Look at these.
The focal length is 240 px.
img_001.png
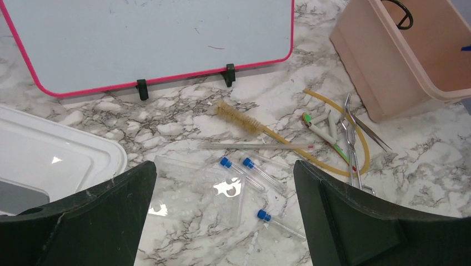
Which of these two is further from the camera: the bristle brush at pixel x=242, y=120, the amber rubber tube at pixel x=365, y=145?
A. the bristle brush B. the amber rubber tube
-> B.
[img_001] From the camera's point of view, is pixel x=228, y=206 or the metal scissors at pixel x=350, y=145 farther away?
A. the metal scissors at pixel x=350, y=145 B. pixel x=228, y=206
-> A.
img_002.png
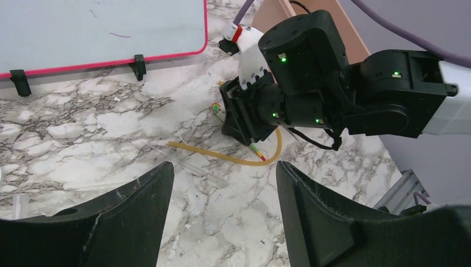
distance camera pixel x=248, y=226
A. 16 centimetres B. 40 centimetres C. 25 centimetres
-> B.
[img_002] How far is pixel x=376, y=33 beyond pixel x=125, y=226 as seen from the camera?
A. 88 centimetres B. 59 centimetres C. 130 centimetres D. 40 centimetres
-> B.
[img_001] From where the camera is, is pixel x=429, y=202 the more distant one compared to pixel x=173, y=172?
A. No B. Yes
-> B.
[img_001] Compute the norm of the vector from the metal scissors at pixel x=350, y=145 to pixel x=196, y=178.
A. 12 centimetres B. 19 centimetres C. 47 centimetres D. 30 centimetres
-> D.
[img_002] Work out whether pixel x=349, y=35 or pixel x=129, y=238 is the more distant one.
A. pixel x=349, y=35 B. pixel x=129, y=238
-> A.
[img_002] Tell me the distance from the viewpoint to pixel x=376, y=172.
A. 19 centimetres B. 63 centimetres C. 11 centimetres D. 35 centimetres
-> B.
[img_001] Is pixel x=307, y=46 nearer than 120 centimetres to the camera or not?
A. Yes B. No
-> A.
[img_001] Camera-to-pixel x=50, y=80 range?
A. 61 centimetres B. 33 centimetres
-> B.
